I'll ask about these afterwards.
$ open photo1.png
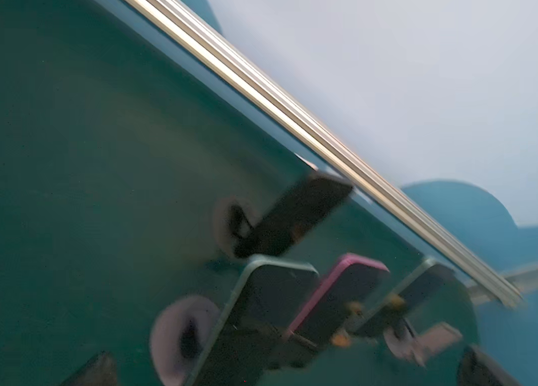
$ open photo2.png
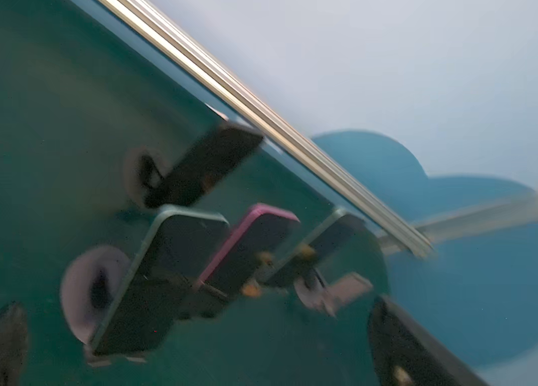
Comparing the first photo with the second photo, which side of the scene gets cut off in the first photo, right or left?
Right
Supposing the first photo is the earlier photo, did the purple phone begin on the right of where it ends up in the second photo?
Yes
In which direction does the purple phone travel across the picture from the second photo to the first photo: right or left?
Right
